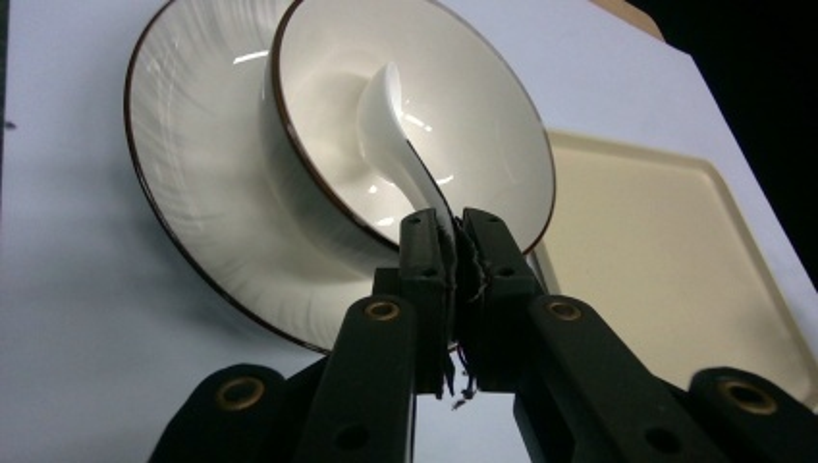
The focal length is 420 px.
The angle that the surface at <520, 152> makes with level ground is 55 degrees.
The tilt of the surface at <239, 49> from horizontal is 29 degrees.
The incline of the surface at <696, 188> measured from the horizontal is 2 degrees.
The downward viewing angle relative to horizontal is 49 degrees.
